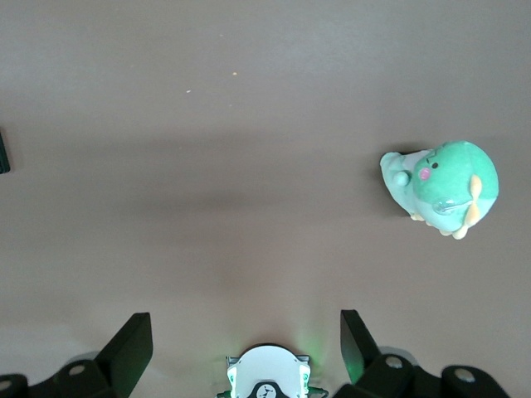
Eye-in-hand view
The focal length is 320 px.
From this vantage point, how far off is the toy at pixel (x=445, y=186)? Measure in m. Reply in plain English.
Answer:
The camera sees the toy at pixel (x=445, y=186) at a depth of 0.411 metres.
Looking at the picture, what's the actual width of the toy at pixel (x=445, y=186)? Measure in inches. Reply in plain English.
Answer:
From the image, the width of the toy at pixel (x=445, y=186) is estimated at 6.2 inches.
